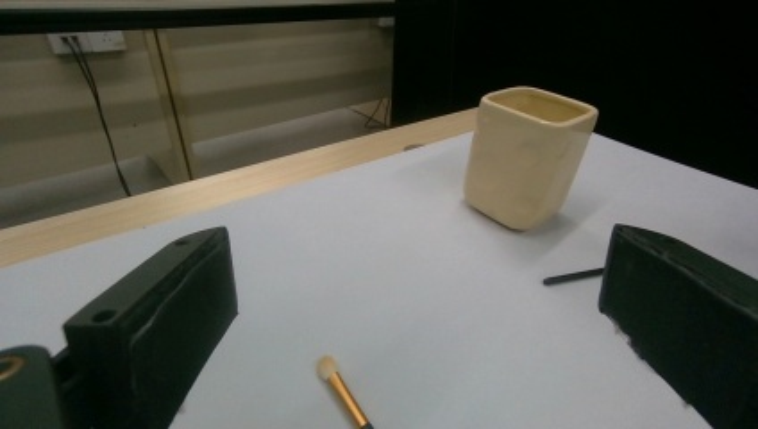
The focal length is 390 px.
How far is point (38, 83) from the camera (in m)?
1.04
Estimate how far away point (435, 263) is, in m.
0.32
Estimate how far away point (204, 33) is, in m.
1.26
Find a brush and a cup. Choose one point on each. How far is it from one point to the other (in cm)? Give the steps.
Brush: at (328, 363), depth ≈ 23.4 cm
Cup: at (535, 126), depth ≈ 30.5 cm
Difference across the image ≈ 22.3 cm
Depth difference = 30.5 - 23.4 = 7.1 cm
Distance = sqrt(difference across the image^2 + depth difference^2) = sqrt(22.3^2 + 7.1^2) = 23.4 cm
